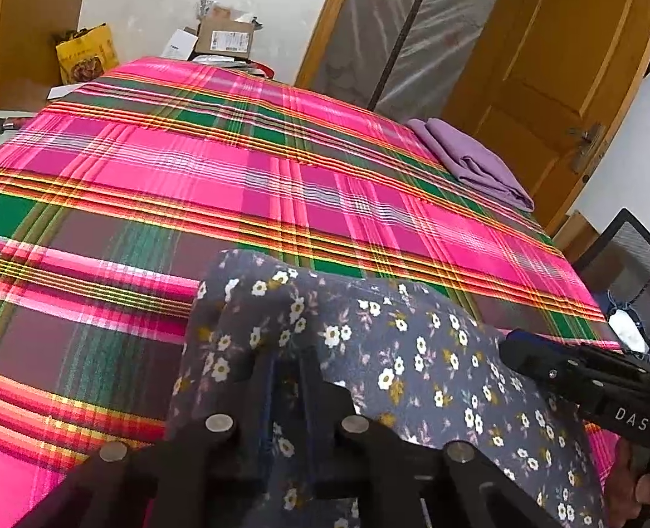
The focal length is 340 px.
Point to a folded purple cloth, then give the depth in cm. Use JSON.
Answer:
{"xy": [473, 161], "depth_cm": 50.8}

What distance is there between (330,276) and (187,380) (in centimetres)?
7.6

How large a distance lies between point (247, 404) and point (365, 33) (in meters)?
1.680

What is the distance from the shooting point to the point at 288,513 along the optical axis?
85 millimetres

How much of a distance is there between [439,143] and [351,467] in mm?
579

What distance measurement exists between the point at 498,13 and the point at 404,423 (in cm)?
190.5

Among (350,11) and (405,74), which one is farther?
(405,74)

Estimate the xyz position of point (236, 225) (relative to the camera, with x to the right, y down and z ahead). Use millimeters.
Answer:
(-56, -24, 211)

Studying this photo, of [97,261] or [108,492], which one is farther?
[97,261]

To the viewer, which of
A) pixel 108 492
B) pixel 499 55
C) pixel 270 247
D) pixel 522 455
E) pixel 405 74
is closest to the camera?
pixel 108 492

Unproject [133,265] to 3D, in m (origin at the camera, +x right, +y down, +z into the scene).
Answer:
(-0.098, 0.001, 0.156)

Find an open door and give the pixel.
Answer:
(557, 60)

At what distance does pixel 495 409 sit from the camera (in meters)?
0.147

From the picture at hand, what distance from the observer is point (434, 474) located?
6.6 cm

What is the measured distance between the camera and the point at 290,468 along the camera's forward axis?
0.095 meters

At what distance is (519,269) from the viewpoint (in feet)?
1.153

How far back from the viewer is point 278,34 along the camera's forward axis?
1073 mm

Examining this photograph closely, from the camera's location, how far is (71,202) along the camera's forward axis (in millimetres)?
166

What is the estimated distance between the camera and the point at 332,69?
1431 mm
